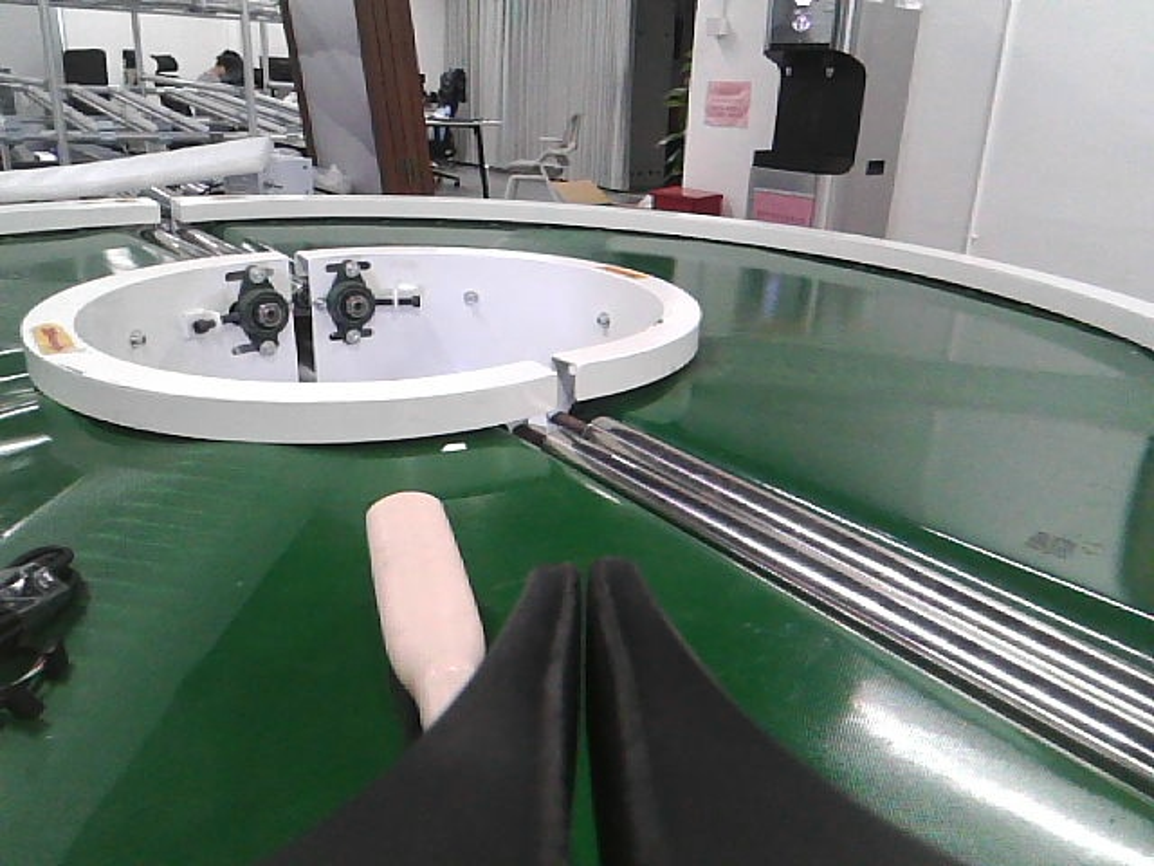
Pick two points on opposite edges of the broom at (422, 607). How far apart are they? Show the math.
Real size ≈ 3.8 cm
Edges: (379, 618), (472, 595)
Apparent size = √((472 − 379)² + (618 − 595)²) = 96 px
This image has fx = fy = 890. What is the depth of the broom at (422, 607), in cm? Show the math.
Depth = focal length × real size / apparent size = 890 × 3.8 / 96 = 35.2 cm
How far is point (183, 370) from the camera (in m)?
0.99
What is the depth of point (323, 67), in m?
2.19
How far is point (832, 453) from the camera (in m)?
0.68
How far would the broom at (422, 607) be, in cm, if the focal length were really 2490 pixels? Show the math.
Depth = focal length × real size / apparent size = 2490 × 3.8 / 96 = 98.6 cm
